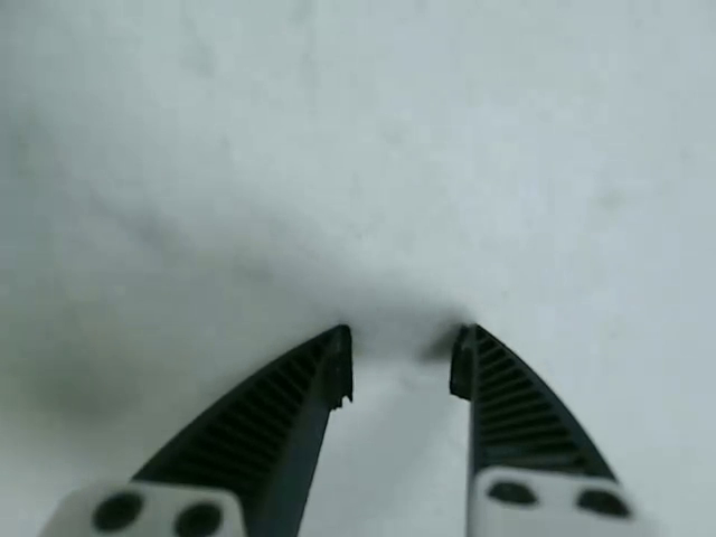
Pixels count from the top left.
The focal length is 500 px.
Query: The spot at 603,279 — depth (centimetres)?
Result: It's roughly 14.1 centimetres from the lens.
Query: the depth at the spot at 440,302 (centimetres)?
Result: The depth is 14.1 centimetres.
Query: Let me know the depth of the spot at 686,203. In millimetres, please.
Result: It's 134 millimetres away.
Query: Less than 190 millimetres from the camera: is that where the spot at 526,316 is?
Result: yes
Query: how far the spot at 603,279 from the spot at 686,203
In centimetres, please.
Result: Looks like 2.8 centimetres.
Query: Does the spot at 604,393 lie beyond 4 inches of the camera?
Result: yes
